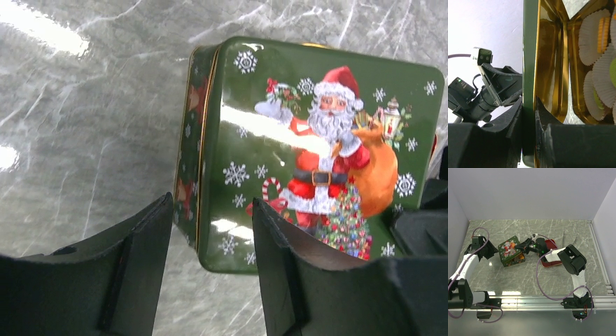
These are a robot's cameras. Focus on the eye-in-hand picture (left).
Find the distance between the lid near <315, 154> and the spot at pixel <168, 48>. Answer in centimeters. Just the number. 14.2
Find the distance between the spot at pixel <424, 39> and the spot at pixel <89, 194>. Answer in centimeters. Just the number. 47.5
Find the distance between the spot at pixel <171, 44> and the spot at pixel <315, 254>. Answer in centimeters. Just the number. 20.1
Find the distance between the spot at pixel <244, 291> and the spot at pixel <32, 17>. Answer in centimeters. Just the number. 34.9
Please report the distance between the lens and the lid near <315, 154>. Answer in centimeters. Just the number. 19.1
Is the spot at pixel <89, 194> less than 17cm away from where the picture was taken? No.
